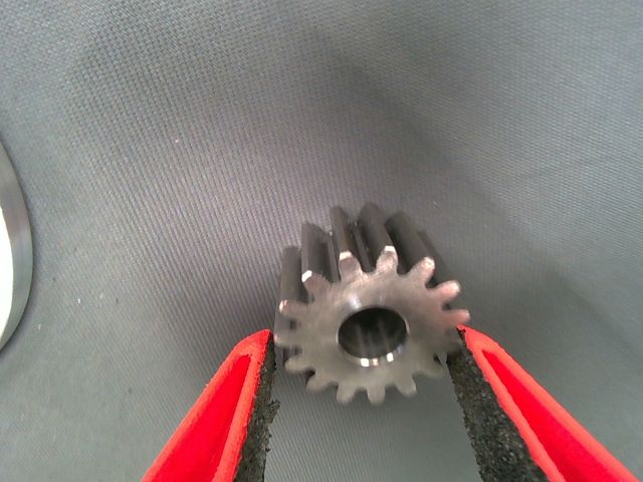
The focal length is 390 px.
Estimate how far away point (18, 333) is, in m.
0.106
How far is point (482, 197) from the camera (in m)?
0.094
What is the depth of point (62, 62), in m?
0.076
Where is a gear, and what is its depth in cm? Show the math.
Position in the image: (367, 326)
Endpoints: (302, 234), (414, 382)
Size in the image = sqrt((414 - 302)^2 + (382 - 234)^2) = 186 px
Real size: about 4.2 cm
Distance from the camera = focal length * real size / size in the image = 390 * 4.2 / 186 = 8.8 cm
